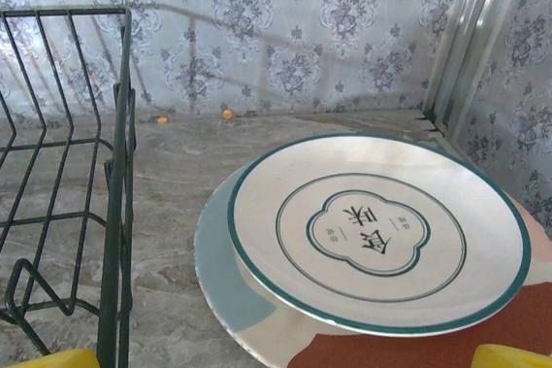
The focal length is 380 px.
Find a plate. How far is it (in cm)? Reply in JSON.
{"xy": [378, 235], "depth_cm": 26.7}
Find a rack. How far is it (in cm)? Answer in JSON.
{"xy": [113, 310], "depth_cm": 11.4}
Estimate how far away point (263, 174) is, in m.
0.296
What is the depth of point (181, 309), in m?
0.247
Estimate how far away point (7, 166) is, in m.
0.356
